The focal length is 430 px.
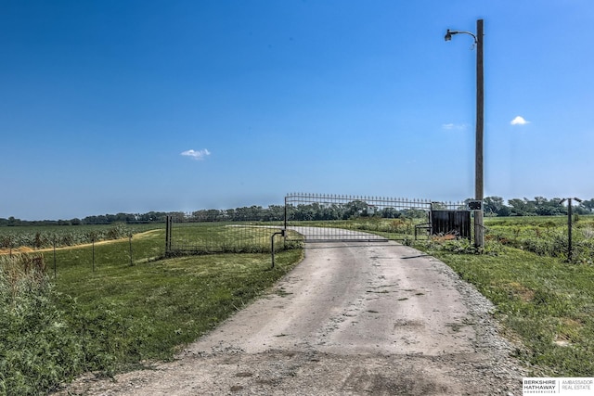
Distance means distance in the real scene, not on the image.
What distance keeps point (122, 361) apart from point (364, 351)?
309cm

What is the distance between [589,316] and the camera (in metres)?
7.49

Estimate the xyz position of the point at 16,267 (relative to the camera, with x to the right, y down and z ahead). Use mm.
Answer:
(-7103, 1761, 10992)

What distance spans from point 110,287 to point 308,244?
8418 mm

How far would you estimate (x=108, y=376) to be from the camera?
4934 millimetres

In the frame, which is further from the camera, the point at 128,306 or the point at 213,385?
the point at 128,306

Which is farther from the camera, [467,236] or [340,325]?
[467,236]

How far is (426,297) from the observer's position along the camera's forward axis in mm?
8766

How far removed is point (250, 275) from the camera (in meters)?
11.5

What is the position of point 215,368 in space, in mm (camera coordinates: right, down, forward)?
(-984, 2070, 5266)

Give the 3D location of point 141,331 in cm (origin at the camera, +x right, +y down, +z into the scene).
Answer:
(-236, 203, 660)

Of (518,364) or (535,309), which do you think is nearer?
(518,364)

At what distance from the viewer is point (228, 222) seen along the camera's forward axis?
57.9 feet

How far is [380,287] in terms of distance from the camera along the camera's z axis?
9781 mm

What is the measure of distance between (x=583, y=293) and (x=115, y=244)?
23110 millimetres

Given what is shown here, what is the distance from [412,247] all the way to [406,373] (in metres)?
12.0

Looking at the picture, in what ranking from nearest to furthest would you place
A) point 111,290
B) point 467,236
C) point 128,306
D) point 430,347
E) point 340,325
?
point 430,347, point 340,325, point 128,306, point 111,290, point 467,236

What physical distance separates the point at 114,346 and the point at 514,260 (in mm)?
12270

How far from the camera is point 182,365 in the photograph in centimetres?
539

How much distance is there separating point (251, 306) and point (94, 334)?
3.08m

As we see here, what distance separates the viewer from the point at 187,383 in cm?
479

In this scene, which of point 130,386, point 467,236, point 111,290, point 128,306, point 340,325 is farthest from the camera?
point 467,236

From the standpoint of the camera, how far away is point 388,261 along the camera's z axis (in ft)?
43.6
